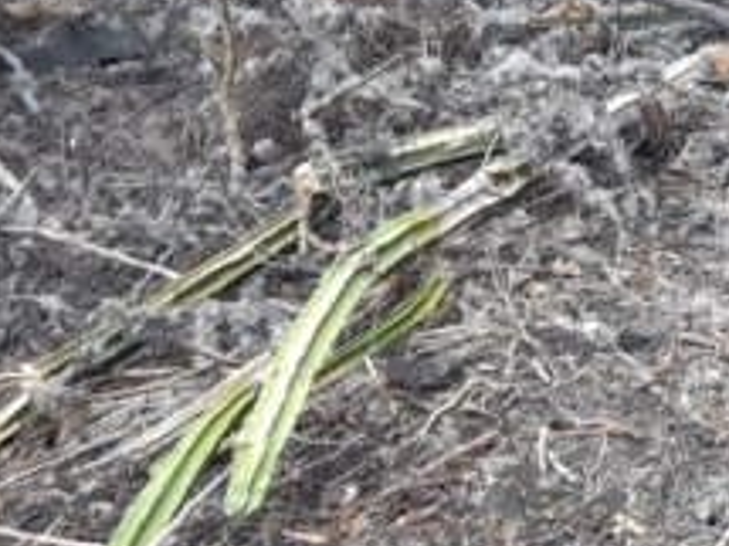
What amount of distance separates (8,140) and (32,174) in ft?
1.28

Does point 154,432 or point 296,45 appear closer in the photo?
point 154,432

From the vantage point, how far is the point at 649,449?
9.43 feet

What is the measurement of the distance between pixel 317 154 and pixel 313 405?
1.95 feet

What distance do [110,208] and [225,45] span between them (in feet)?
1.49

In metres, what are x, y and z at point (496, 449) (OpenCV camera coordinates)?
(0.22, 0.29, 2.96)

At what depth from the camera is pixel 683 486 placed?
278 centimetres

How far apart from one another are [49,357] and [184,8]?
4.35 feet

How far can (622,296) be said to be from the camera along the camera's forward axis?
3282 mm

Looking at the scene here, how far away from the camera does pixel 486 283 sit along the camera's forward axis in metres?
3.37

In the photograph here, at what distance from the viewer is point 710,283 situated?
3.29 meters

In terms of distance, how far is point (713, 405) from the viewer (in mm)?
2941

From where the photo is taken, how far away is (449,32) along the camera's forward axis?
4289mm

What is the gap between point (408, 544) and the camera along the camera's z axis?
2.82m

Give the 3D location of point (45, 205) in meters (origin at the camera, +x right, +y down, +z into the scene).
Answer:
(-0.69, -0.15, 4.11)

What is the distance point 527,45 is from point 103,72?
3.73 ft

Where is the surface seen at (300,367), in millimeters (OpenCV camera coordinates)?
(-102, 157, 3005)

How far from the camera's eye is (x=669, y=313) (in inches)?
126

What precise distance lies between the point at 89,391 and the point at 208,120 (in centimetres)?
99
